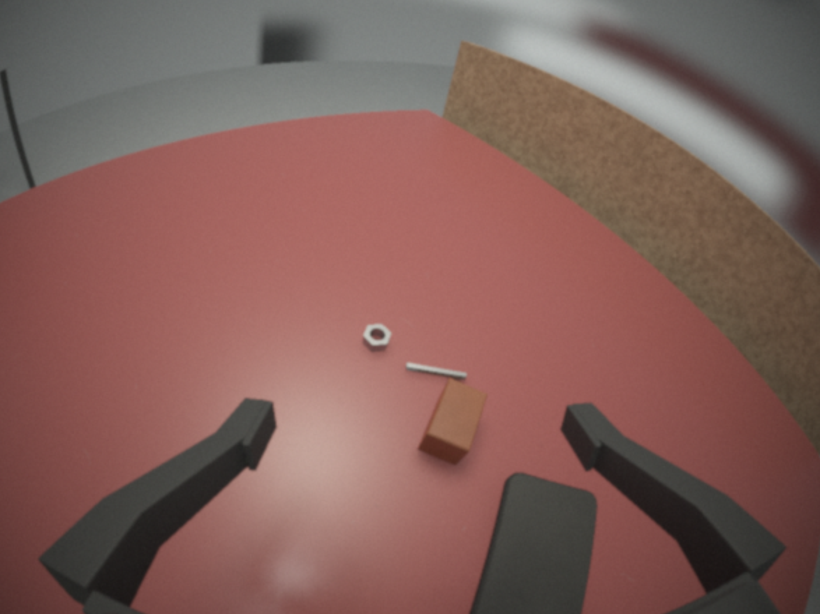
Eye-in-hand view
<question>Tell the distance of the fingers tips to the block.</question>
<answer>roughly 11.2cm</answer>
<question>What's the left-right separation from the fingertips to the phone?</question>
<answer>7.8cm right</answer>
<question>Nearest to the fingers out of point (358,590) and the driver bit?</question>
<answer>point (358,590)</answer>
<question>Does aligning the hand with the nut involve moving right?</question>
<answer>no</answer>
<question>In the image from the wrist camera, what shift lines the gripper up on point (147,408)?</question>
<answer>18.6cm left, 6.1cm down</answer>
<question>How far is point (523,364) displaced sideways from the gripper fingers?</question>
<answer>9.8cm right</answer>
